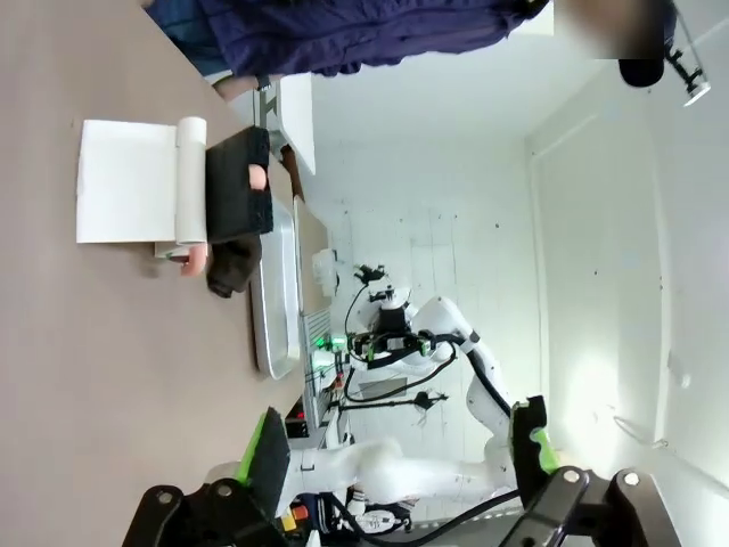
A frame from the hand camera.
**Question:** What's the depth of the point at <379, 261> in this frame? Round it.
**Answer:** Roughly 173 inches from the viewpoint.

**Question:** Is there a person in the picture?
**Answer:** Yes, there is.

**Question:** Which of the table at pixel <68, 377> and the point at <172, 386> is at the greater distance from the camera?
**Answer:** The point at <172, 386>.

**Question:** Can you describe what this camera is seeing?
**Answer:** The view is turned on its side and shows a plain tan tabletop with a roll of white paper partly unrolled, a black block-like object and a metal tray. A person in a dark blue top is next to the table, and a white robot arm with black cables stands in front of white walls.

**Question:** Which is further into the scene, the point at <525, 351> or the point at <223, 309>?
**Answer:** My answer is the point at <525, 351>.

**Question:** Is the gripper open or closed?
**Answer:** It's open.

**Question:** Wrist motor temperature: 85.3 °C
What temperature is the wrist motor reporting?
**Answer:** The wrist motor is reporting 85.3 °C.

